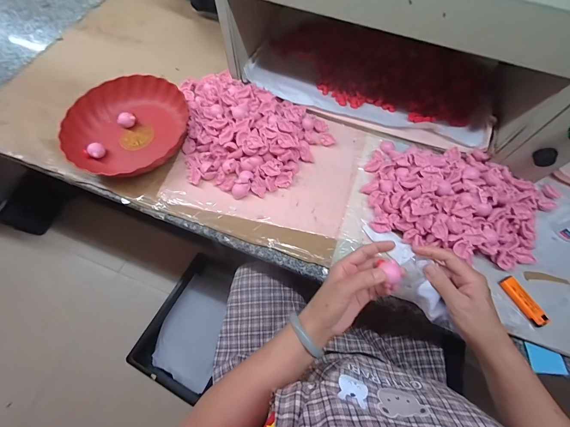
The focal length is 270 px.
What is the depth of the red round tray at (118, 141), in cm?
55.6
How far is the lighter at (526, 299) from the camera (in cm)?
43.7
